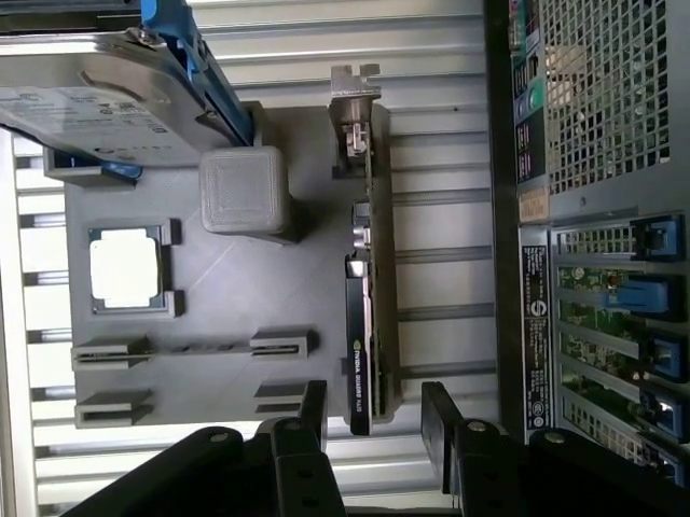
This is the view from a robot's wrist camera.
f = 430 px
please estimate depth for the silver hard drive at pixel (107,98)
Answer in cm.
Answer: 17 centimetres
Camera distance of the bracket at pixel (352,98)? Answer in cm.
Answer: 16 centimetres
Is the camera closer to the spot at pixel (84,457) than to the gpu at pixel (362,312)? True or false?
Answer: False
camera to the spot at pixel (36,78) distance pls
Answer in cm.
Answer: 15 centimetres
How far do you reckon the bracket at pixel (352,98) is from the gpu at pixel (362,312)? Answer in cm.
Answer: 10 centimetres
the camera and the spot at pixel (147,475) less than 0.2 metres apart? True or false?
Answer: True
